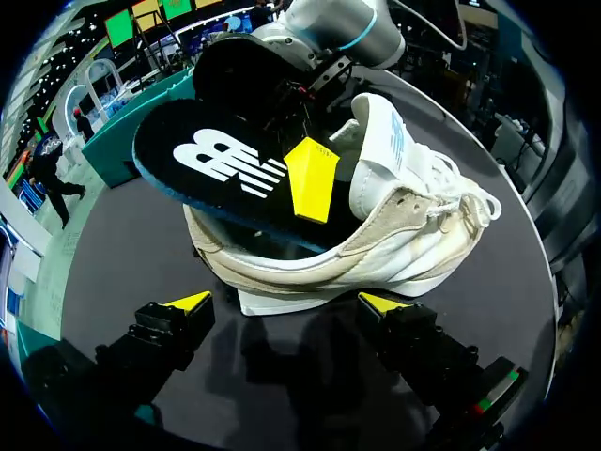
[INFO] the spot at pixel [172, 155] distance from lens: 2.4 inches
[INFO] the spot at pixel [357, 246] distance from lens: 3.7 inches
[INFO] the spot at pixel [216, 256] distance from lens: 4.0 inches
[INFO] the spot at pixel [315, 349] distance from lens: 5.7 inches
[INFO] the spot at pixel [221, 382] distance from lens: 5.1 inches
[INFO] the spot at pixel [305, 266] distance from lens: 3.9 inches
